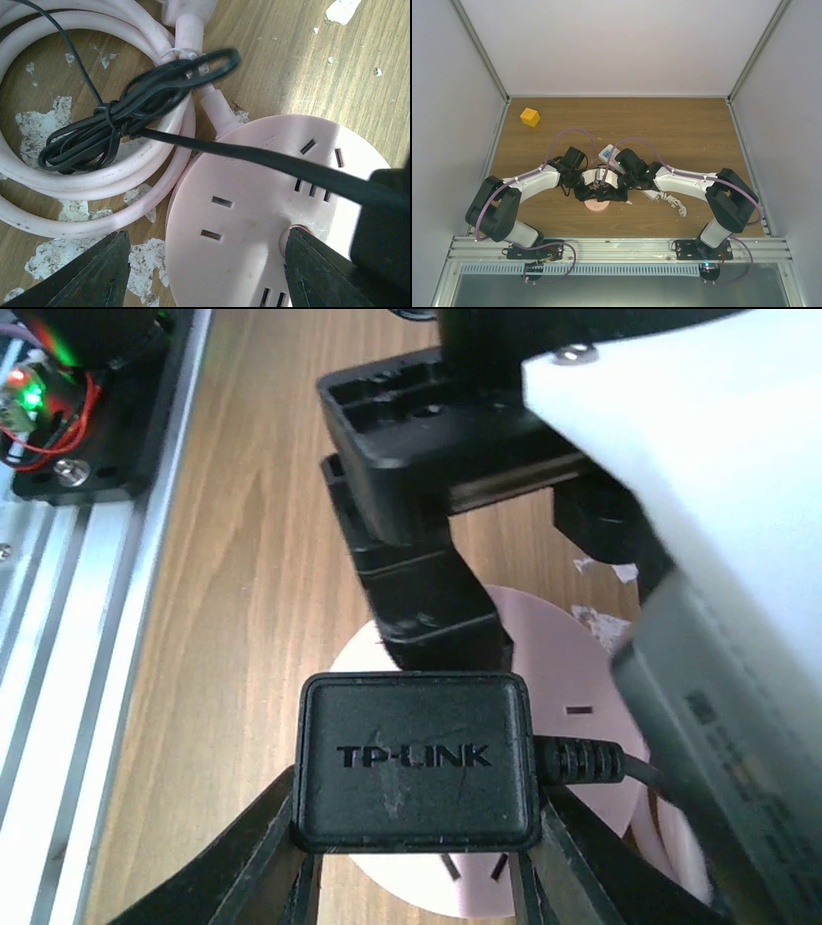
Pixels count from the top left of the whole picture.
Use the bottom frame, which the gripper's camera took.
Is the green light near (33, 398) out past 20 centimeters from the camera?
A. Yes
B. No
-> A
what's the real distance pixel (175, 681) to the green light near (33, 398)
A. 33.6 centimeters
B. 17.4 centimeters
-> B
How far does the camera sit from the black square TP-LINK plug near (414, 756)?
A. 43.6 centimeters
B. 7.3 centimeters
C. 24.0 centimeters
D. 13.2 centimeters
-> B
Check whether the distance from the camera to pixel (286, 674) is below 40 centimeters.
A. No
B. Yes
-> B
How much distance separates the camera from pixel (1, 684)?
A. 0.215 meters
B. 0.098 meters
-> A
